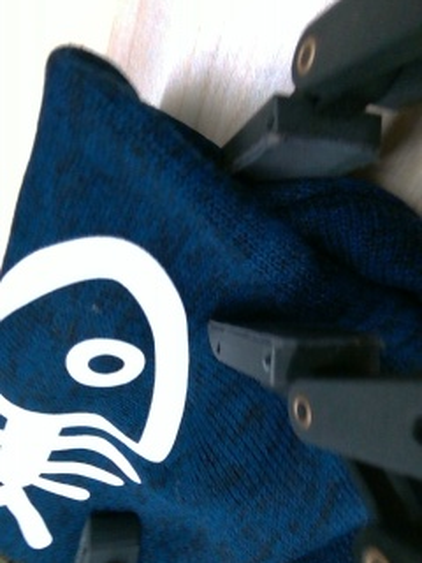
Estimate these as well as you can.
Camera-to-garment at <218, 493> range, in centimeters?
10.3 centimetres.
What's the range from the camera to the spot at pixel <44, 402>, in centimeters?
13.2 centimetres.
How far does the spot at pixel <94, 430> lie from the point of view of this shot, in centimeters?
13.4 centimetres.
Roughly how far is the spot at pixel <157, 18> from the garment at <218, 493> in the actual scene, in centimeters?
13.4 centimetres.
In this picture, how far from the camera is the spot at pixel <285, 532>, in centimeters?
9.4 centimetres.
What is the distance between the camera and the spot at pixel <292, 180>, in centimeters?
8.6 centimetres.
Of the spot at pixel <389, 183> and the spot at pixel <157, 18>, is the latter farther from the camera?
Yes.
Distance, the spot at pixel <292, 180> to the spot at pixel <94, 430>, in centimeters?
10.7 centimetres.
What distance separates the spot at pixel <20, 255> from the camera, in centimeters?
10.1 centimetres.
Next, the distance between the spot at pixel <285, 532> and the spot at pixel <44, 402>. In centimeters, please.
8.8 centimetres.
